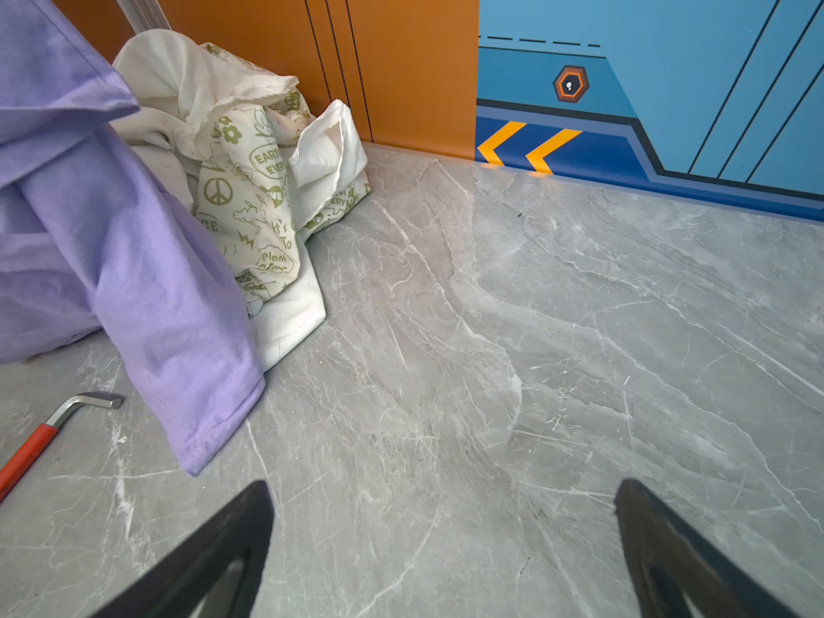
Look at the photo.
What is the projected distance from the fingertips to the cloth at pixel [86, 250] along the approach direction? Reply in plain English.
Close to 17.9 cm.

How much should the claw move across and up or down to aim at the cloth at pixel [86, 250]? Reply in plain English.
Approximately 25.5 cm to the left and 0.4 cm up.

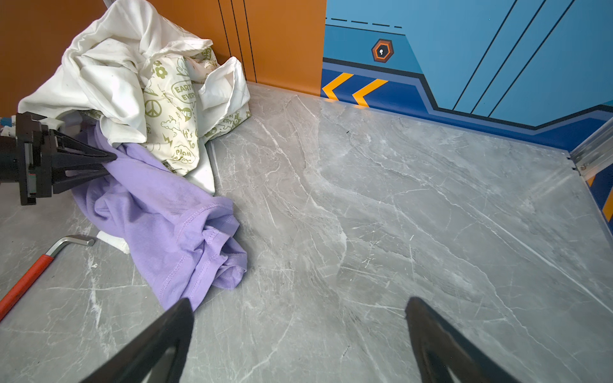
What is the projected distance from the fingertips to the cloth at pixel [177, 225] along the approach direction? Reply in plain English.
Close to 17.2 cm.

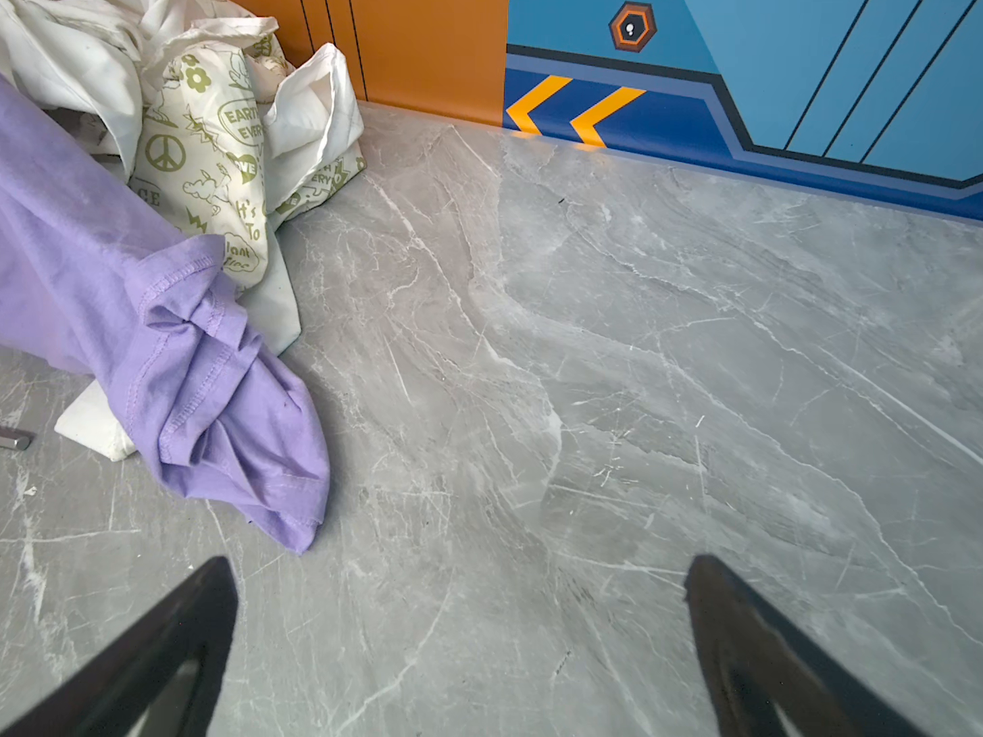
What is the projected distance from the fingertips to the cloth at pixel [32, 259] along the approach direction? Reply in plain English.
Close to 20.8 cm.

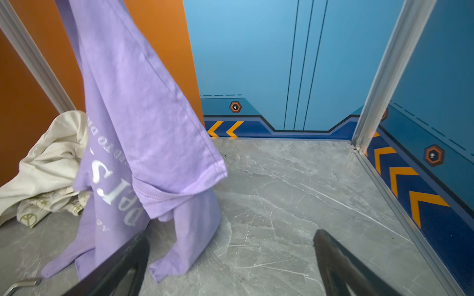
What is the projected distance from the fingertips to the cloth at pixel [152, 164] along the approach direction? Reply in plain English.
Close to 11.4 cm.

